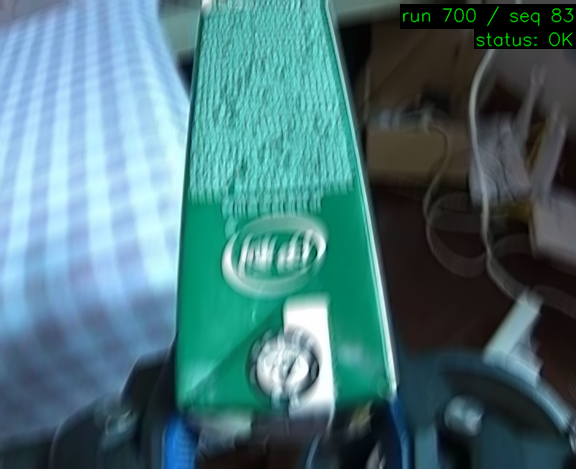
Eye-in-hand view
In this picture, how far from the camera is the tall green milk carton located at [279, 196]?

0.096 m

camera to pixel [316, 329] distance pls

0.084 m

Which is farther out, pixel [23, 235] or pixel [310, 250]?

Pixel [23, 235]

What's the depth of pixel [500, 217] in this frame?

0.812 m

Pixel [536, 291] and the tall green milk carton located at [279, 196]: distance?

0.744 m

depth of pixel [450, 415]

0.078 m

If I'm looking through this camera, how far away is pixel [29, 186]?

0.309 m

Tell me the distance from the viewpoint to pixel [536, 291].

0.714 m

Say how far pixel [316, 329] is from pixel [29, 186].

0.296 m

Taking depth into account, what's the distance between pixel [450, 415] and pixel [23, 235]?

0.278 m

